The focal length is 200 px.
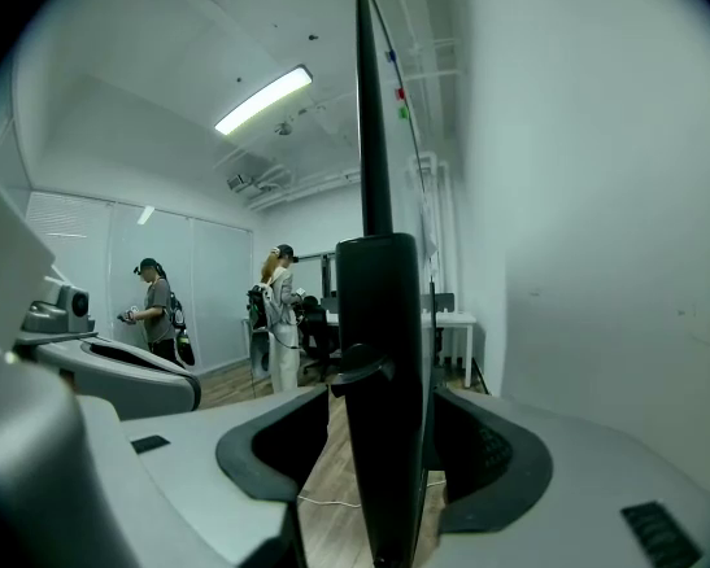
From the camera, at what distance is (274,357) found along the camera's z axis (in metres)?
1.82

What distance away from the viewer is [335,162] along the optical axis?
127.48 inches

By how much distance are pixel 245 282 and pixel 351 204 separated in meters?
2.31

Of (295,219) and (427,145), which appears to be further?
(295,219)

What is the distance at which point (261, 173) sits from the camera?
3406 millimetres

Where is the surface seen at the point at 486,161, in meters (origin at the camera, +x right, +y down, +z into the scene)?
(1.055, -1.033, 1.265)

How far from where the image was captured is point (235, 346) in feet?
9.87

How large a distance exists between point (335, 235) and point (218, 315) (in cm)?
230.6

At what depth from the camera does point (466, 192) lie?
7.623 ft

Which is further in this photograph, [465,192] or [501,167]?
[465,192]

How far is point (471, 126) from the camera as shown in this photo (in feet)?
4.72

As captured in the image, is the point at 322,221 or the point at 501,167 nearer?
the point at 501,167

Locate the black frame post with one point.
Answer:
[386, 388]

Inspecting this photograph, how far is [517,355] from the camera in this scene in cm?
91.5

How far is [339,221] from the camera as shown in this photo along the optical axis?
3.19 meters

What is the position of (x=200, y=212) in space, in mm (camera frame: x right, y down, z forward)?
(-2503, -1162, 2687)

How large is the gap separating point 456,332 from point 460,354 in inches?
12.39

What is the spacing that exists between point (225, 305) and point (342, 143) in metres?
3.26
